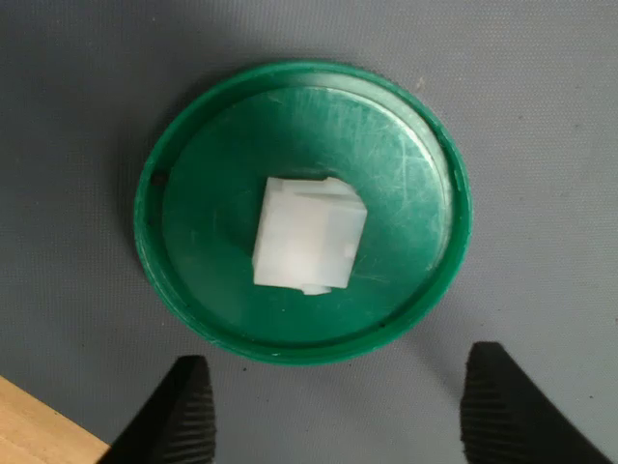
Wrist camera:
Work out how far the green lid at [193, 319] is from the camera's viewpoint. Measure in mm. Around 164 mm.
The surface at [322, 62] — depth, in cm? Approximately 13.7 cm.
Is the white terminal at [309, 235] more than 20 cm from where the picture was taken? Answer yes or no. no
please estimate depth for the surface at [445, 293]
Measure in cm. The depth is 17.6 cm.
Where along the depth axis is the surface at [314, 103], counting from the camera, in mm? Roughly 142 mm.
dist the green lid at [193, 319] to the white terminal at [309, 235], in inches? Around 1.7 in.
